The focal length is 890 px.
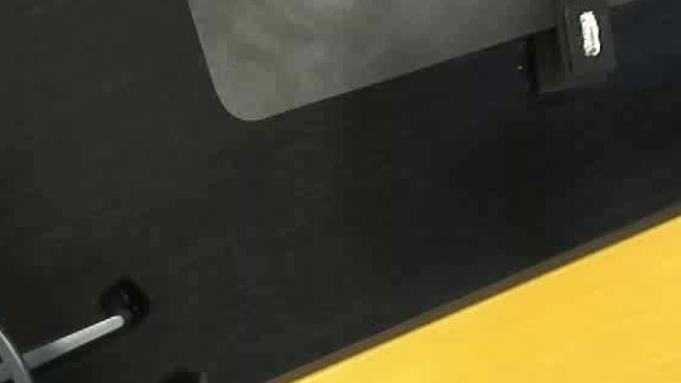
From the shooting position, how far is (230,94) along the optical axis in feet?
1.585

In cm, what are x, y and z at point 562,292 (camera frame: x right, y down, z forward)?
(9.8, 4.6, 40.0)

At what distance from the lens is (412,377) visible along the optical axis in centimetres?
41.1

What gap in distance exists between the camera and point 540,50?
1.671 ft

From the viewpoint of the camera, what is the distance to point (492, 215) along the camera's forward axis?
1.409 meters

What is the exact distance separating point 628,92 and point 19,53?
3.197 feet

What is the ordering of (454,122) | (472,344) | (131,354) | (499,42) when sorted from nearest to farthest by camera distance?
(472,344) → (499,42) → (454,122) → (131,354)

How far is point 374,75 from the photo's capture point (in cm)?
47.5

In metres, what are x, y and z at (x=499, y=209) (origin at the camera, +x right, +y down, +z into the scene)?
(0.246, 0.031, 1.407)

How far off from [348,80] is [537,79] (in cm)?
11.8

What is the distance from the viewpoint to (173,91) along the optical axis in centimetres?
145.7

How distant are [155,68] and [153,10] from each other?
91 mm

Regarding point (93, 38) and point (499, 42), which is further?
point (93, 38)

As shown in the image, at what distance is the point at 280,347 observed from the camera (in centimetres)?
147.1

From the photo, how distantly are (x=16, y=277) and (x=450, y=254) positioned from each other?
29.77 inches

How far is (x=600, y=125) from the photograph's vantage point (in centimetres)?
137.7

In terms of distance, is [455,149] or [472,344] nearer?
[472,344]

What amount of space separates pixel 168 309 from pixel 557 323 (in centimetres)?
117.0

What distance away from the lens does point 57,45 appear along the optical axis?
147.8 cm

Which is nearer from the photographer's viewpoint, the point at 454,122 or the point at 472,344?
the point at 472,344

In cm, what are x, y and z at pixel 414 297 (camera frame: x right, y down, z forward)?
(11.9, 17.3, 143.6)

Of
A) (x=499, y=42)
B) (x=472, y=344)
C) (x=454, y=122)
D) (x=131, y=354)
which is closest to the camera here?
(x=472, y=344)

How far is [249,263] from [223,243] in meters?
0.055
